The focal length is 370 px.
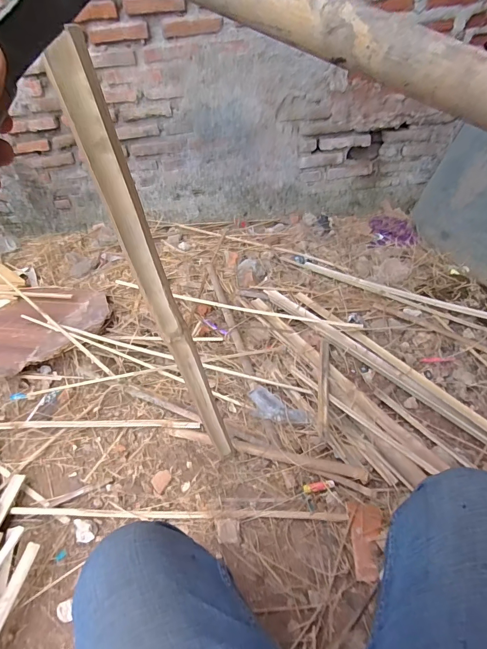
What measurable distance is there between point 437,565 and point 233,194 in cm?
157.2

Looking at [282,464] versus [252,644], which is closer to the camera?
[252,644]

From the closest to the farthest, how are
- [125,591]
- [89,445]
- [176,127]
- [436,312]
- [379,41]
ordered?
[379,41]
[125,591]
[89,445]
[436,312]
[176,127]

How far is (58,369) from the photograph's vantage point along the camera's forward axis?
1214mm

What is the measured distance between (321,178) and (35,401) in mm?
1443

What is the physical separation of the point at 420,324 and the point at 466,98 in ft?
3.602

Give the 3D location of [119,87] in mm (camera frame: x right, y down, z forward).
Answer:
(-474, -911, 1411)

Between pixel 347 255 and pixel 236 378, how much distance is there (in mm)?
761

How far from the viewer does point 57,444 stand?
39.89 inches

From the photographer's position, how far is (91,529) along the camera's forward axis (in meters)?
0.842

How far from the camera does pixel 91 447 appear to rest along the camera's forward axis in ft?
3.303

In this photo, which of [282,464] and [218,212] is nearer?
[282,464]

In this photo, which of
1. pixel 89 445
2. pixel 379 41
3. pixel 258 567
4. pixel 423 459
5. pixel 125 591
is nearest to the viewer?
pixel 379 41

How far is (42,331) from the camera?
49.13 inches

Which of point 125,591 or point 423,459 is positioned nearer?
point 125,591

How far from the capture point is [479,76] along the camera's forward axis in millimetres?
209

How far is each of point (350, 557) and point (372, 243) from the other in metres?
1.216

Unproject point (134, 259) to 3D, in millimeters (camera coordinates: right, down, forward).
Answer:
(-136, -81, 456)

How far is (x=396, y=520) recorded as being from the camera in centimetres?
50.7

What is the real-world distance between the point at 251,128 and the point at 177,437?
123.1 cm

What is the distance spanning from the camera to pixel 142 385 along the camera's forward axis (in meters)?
1.127

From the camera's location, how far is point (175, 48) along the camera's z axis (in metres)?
1.324

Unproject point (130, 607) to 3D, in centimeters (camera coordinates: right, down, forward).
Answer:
(-11.9, 29.7, 38.5)
